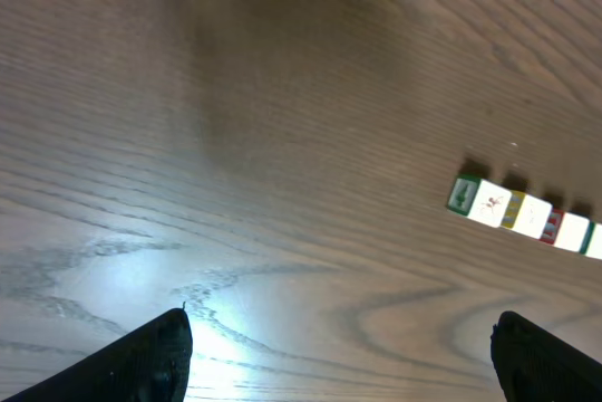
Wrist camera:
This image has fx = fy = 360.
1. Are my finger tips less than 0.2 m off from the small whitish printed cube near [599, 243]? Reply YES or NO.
NO
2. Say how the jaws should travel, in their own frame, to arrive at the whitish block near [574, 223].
right 0.193 m, down 0.076 m, forward 0.190 m
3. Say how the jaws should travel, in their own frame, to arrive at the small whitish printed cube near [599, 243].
right 0.225 m, down 0.099 m, forward 0.196 m
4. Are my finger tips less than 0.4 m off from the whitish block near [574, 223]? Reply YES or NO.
YES
